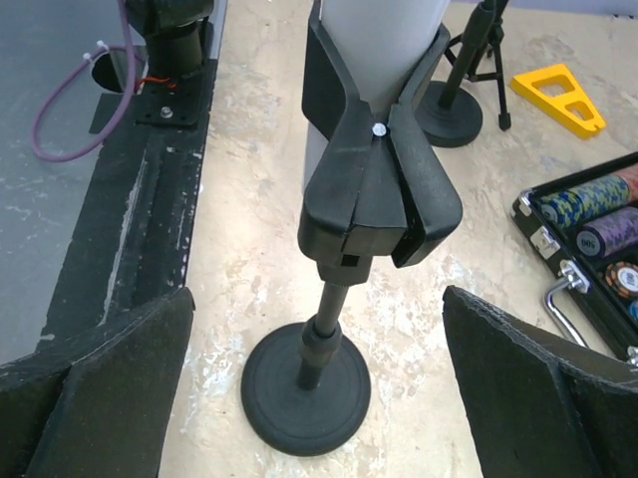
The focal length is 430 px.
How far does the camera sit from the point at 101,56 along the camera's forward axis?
1.793 feet

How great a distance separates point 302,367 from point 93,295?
0.204 meters

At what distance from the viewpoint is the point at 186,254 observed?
423mm

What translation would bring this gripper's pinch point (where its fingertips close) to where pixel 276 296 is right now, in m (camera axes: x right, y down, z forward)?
(-0.039, 0.026, 0.264)

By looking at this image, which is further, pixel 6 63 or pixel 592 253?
pixel 6 63

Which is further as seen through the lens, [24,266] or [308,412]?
[24,266]

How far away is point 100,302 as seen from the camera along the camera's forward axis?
383 mm

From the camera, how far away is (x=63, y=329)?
0.368 meters

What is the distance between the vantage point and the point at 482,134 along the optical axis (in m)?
0.556

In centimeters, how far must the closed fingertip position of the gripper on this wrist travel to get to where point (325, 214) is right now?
5.3

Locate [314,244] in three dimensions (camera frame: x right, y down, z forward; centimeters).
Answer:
(-0.1, 0.1, 11.5)

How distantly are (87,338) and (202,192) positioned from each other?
382 millimetres

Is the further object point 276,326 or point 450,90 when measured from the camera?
point 450,90

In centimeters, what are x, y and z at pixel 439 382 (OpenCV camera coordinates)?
(10.7, 12.8, 38.3)

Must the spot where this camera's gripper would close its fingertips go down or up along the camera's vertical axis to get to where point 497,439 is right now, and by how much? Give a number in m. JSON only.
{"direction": "down", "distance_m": 0.020}

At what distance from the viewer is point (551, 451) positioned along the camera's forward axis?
0.079 m

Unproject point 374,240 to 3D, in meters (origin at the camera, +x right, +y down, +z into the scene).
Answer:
(0.015, 0.000, 0.114)

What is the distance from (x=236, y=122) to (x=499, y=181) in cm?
32.3

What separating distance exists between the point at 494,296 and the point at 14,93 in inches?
23.01

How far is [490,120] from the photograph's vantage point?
0.571m

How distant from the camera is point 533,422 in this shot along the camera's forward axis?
86 mm

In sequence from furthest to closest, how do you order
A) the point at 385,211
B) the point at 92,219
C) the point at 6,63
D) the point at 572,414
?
the point at 6,63 → the point at 92,219 → the point at 385,211 → the point at 572,414

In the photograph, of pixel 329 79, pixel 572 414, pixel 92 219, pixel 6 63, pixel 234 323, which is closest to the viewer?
pixel 572 414

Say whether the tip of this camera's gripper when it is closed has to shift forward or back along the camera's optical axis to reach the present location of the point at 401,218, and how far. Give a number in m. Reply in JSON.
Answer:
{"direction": "back", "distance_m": 0.037}

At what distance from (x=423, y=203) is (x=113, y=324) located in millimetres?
83

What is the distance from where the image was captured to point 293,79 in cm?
57.5

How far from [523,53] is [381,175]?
2.209 ft
